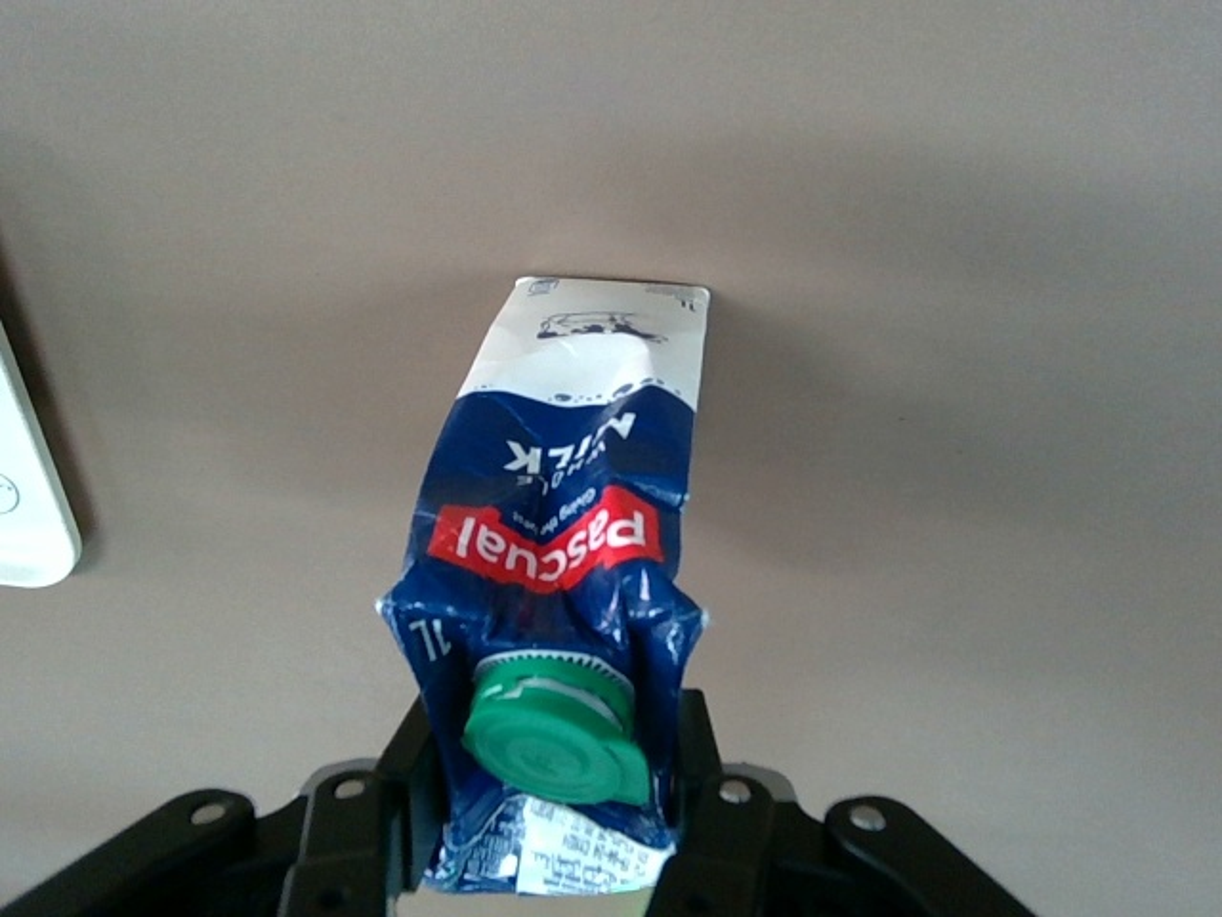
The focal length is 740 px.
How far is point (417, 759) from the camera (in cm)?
12.8
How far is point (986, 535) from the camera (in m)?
0.334
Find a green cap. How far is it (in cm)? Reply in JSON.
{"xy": [556, 730], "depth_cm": 13.0}
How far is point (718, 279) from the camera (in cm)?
28.2
